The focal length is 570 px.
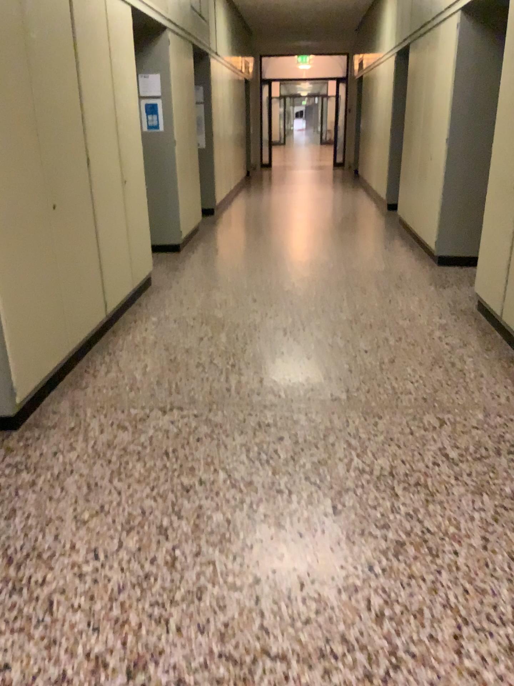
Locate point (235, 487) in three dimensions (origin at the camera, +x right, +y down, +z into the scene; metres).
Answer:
(-0.08, 0.61, 2.32)

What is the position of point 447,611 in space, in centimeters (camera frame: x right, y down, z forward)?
(57, 82, 172)

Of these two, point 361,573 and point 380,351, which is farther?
point 380,351

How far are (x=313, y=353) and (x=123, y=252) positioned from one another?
160 cm

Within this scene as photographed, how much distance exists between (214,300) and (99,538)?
2.84 metres

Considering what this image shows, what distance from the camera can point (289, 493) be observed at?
2.28 meters

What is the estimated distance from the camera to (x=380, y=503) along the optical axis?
86.9 inches

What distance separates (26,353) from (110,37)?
90.4 inches

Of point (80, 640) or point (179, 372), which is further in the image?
point (179, 372)

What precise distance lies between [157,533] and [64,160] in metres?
2.07

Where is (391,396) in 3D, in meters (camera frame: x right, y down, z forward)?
(0.72, 0.33, 3.06)

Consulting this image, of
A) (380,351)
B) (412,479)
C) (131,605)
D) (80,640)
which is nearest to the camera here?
(80,640)

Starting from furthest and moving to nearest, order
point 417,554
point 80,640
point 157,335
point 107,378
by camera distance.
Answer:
1. point 157,335
2. point 107,378
3. point 417,554
4. point 80,640

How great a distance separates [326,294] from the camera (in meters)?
4.77

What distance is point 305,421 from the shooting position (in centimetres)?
284

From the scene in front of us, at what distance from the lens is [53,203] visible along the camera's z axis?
9.75ft

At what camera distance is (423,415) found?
2855 mm

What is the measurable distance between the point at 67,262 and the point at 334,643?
7.73 ft

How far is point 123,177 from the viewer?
13.6 feet

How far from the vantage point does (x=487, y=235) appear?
153 inches

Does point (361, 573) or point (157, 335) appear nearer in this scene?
point (361, 573)

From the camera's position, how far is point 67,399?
305cm

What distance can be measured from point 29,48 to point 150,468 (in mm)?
2025
